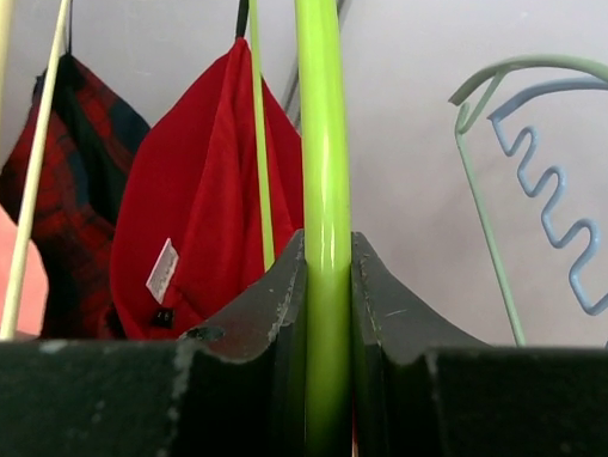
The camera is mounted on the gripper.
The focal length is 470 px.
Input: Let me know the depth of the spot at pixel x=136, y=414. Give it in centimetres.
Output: 3.5cm
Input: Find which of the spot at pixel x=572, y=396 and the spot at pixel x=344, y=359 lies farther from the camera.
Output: The spot at pixel x=344, y=359
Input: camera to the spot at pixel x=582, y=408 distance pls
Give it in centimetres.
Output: 3.5cm
